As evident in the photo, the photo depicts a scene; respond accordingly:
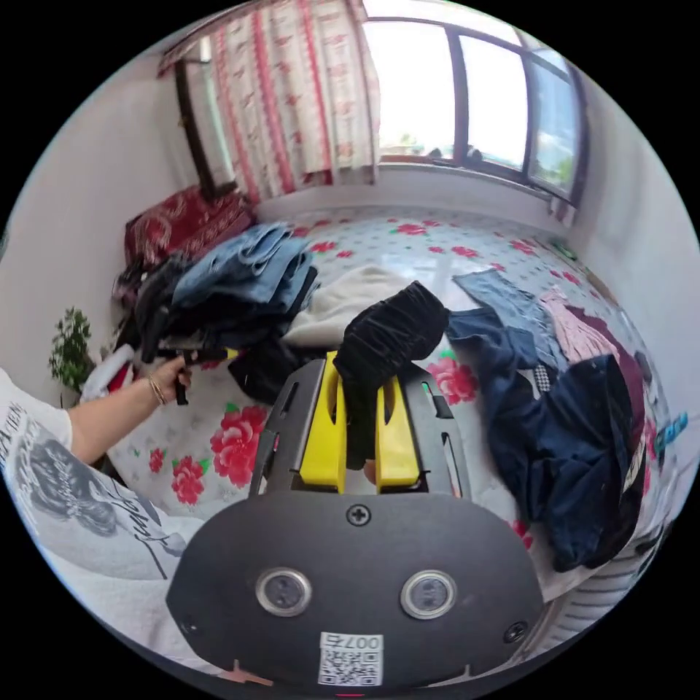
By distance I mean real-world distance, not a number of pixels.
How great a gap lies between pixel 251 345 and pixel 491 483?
78.8 centimetres

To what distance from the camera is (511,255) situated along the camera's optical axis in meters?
0.863

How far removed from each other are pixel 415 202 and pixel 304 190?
81.9cm

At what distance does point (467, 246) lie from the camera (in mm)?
920

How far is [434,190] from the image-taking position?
42.41 inches

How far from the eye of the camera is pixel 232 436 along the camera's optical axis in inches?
19.08

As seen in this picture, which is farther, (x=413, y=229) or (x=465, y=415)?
(x=413, y=229)

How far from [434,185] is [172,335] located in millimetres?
1793

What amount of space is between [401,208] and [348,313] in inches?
48.91

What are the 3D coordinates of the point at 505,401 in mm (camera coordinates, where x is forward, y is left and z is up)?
(370, -351, -100)

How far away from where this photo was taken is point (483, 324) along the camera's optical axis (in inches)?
23.20

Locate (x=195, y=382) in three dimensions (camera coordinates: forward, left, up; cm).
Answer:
(61.1, 54.4, -9.3)

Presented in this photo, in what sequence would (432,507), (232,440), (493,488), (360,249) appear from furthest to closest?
1. (360,249)
2. (232,440)
3. (493,488)
4. (432,507)

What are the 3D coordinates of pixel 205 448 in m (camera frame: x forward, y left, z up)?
(0.470, 0.409, -0.263)

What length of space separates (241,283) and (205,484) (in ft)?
1.730

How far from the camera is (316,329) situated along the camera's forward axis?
52.5cm

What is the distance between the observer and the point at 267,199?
122.7cm

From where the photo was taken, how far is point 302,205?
132.5 cm

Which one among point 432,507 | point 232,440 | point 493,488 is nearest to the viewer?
point 432,507

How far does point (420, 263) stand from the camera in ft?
2.762

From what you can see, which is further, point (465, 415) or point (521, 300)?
point (521, 300)

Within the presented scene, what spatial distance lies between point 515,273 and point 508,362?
0.729 metres

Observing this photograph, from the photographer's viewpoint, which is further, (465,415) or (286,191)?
(286,191)
